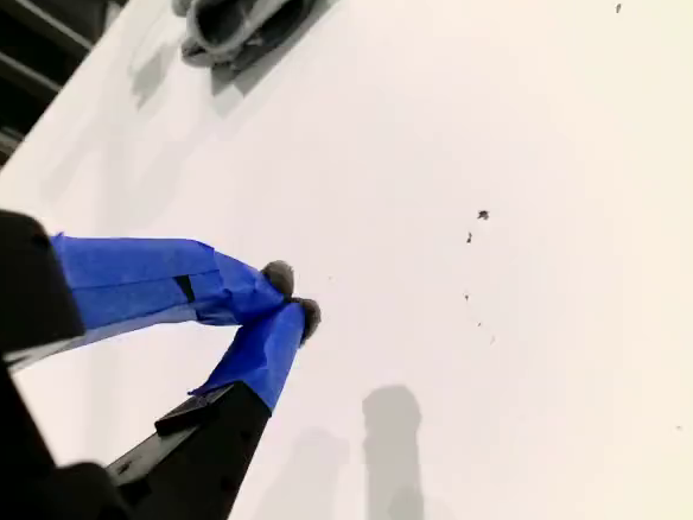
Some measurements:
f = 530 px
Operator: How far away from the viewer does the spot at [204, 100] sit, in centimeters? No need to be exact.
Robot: 39 cm
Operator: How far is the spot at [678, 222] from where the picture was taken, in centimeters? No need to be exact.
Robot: 14 cm
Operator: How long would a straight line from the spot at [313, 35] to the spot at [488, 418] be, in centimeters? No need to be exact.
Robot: 24 cm
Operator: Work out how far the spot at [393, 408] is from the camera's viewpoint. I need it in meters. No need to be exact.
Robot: 0.17 m
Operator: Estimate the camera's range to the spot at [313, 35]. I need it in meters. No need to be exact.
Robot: 0.30 m
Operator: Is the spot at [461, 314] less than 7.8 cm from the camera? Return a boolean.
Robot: False
